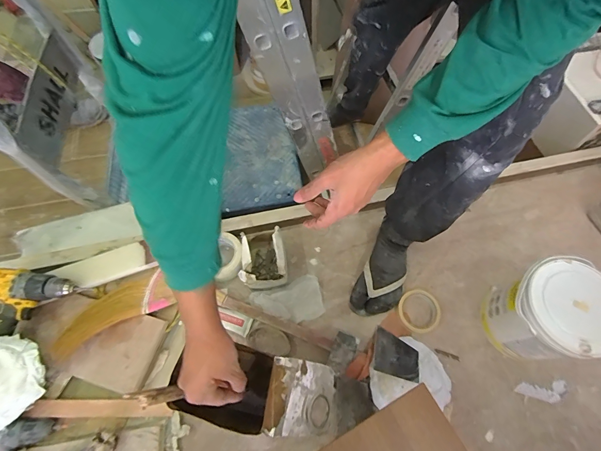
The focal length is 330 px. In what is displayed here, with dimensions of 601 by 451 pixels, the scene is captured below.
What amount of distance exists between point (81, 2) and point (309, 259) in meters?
1.96

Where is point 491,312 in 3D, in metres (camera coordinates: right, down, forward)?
(0.414, 0.188, 0.688)

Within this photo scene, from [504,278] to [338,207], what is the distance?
22.76 inches

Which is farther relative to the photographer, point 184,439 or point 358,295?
point 358,295

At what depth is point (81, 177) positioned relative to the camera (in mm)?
1361

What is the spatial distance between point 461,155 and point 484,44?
0.584 ft

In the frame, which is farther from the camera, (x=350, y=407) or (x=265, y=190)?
(x=265, y=190)

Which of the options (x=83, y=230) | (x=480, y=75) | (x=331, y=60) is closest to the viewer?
(x=480, y=75)

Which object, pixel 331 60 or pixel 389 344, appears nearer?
pixel 389 344

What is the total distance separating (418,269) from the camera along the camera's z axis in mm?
820

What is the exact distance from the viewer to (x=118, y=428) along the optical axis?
0.67 meters

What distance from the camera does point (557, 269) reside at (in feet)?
1.91

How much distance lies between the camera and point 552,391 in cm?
66.9

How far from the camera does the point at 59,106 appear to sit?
91.5 cm

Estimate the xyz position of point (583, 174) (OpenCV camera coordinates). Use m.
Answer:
(0.804, -0.144, 0.877)

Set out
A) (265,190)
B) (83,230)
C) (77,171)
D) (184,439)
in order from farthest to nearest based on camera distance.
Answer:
1. (77,171)
2. (265,190)
3. (83,230)
4. (184,439)

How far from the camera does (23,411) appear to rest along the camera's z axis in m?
0.63

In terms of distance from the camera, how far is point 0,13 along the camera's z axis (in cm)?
170.9

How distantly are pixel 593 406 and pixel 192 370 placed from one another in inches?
31.21

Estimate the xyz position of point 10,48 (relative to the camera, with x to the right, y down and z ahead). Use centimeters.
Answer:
(-136.5, -83.9, 160.6)

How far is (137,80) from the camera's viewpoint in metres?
0.24

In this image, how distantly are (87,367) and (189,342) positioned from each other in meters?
0.42

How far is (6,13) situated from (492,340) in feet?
8.37
